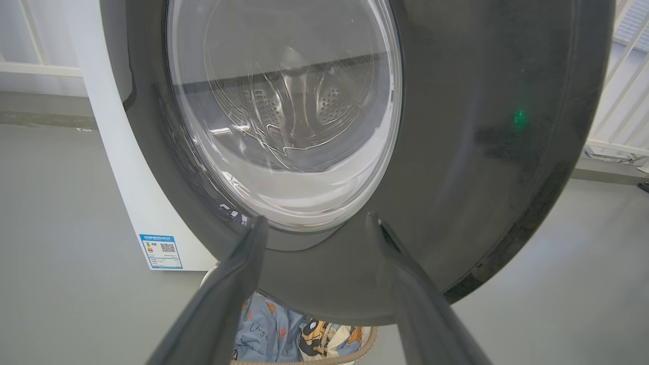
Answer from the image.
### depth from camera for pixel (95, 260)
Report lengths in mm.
Looks like 548 mm.

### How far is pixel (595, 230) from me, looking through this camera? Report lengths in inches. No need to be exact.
Close to 38 in.

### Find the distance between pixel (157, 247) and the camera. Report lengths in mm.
Pixel (157, 247) sits about 497 mm away.

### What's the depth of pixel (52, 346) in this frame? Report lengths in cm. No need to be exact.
Close to 40 cm.

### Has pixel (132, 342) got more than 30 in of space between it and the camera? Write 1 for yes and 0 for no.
0

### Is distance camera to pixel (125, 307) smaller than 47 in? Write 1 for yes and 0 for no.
1

